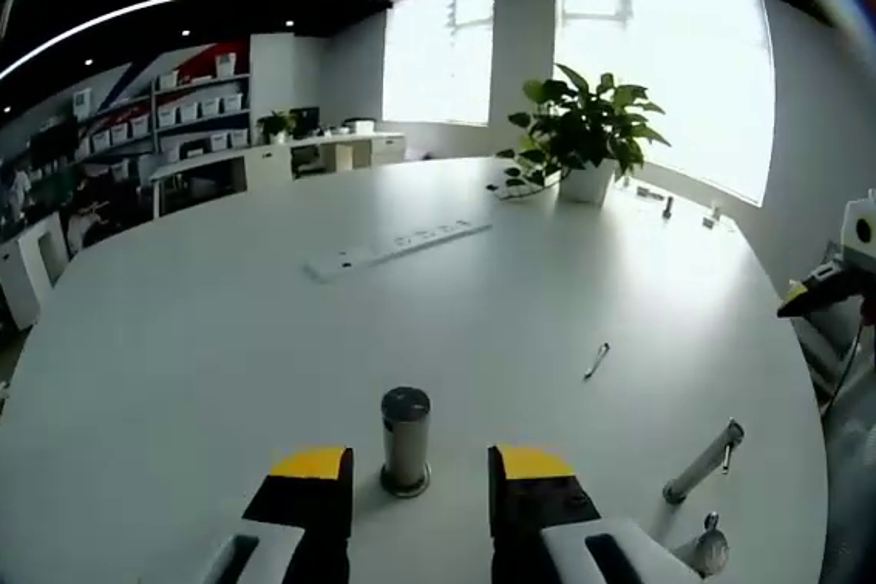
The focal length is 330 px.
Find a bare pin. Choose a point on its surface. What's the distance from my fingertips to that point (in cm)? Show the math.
Where the fingertips would meet: at (425, 459), depth ≈ 11.6 cm
Bare pin: at (407, 431), depth ≈ 12.0 cm
Ahead = object depth - fingertip depth = 12.0 - 11.6 = 0.4 cm
Right of the fingertips ≈ -0.7 cm
Down from the fingertips ≈ -1.0 cm
Distance = √(ahead² + right² + down²) = √(0.4² + (-0.7)² + (-1.0)²) = 1.3 cm
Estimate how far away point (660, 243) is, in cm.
51.9
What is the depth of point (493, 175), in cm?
92.0
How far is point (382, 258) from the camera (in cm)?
38.5
